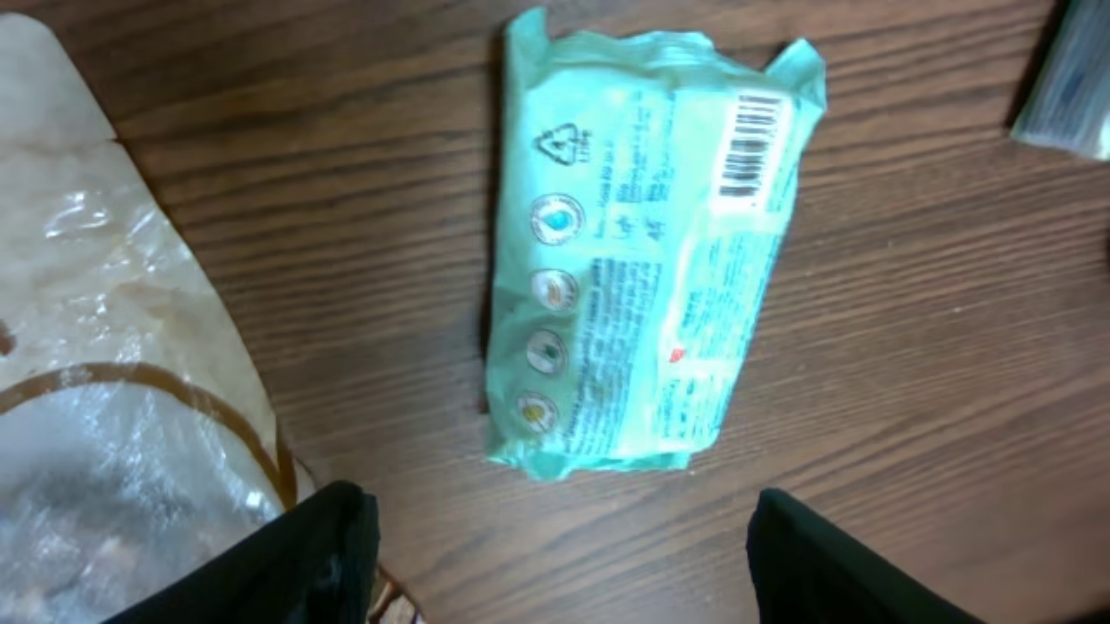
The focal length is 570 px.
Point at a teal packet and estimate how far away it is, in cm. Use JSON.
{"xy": [656, 132], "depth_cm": 12.6}
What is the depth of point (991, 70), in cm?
15.9
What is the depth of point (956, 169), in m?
0.172
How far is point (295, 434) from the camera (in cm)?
17.6
